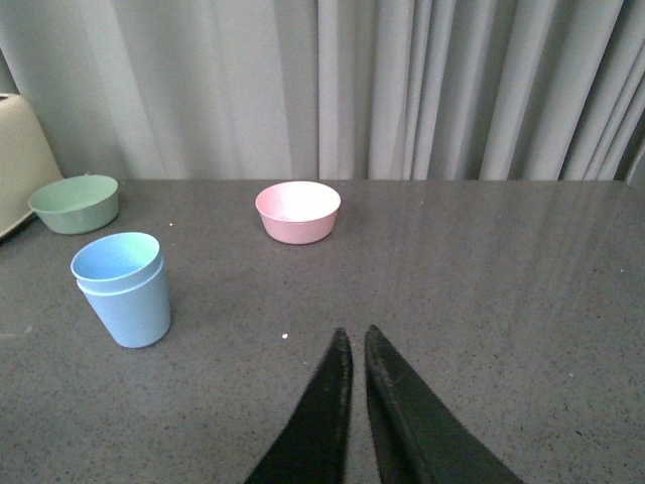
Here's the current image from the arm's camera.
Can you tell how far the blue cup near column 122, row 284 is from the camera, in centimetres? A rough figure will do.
35 cm, roughly.

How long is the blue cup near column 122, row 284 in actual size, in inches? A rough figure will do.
My estimate is 5 in.

